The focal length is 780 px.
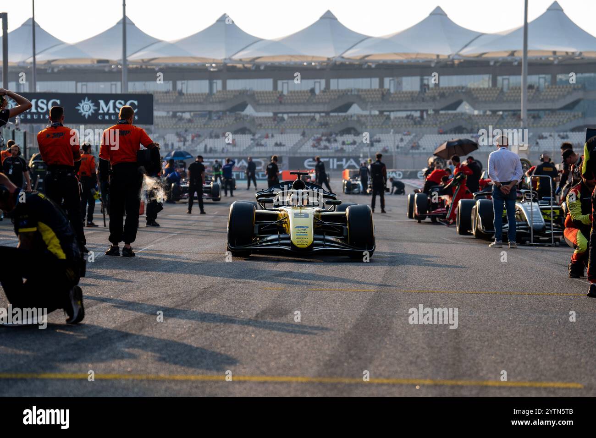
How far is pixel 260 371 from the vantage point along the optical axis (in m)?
4.21

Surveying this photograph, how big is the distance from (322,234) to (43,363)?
6181 millimetres

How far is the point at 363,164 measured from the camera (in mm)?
34719

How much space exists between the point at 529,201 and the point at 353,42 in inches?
2462

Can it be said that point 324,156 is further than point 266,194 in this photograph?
Yes

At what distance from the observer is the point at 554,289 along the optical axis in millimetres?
7695

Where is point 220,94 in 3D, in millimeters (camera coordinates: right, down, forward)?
(-7794, -12604, 78250)

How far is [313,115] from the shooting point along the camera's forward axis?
2982 inches

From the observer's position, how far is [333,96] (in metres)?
75.4

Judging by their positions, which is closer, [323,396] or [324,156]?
[323,396]

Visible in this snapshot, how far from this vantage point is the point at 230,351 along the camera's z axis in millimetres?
4684

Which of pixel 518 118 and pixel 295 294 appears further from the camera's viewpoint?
pixel 518 118

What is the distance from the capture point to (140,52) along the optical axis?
73.0m

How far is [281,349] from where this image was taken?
15.5ft

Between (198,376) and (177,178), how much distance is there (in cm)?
2279

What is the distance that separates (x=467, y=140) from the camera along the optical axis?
20.4 metres

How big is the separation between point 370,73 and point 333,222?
67990mm

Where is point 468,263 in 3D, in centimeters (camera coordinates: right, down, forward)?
(220, 57, 998)

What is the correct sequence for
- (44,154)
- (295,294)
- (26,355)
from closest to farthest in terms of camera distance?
(26,355) < (295,294) < (44,154)

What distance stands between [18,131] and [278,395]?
75.2 ft

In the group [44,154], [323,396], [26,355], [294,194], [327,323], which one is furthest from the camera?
[294,194]

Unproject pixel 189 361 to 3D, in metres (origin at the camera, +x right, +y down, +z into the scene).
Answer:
(-0.62, 0.81, 4.41)
